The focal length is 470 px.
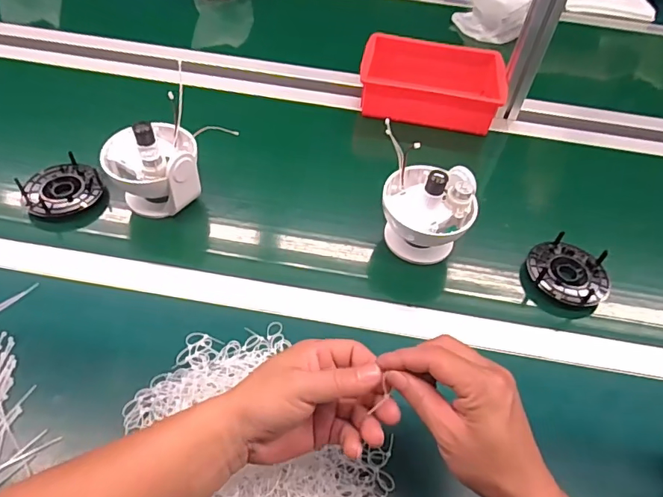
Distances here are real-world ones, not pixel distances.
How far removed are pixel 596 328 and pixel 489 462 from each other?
0.37 m

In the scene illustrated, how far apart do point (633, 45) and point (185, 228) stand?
1.35 m

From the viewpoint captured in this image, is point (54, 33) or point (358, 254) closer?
point (358, 254)

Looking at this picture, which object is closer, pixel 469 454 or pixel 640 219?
pixel 469 454

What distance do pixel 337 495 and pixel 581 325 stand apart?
0.39m

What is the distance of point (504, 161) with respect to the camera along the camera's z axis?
6.223 ft

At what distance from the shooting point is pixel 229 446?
34.9 centimetres

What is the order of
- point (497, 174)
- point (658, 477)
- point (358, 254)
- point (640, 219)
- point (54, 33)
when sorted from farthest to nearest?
point (497, 174) > point (640, 219) > point (54, 33) > point (358, 254) > point (658, 477)

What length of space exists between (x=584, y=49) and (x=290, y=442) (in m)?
1.52

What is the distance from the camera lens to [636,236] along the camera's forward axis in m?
1.46

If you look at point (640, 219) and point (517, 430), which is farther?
point (640, 219)

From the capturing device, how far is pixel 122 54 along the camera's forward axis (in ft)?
3.61

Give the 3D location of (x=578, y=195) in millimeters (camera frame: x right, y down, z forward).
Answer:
(870, -188, 1668)

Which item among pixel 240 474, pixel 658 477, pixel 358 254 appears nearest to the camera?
pixel 240 474

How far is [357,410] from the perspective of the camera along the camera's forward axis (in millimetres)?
383

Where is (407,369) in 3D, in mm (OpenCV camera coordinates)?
(56, 89, 350)

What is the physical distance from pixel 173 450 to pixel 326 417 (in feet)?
0.40

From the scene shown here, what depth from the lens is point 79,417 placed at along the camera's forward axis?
467 millimetres

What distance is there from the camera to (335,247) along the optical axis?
0.63 meters

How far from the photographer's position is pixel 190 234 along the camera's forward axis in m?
0.70

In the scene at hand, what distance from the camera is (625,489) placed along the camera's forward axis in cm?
46.9

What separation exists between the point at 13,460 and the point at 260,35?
1054 mm

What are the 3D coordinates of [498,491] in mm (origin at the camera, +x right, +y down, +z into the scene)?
(110, 161, 313)
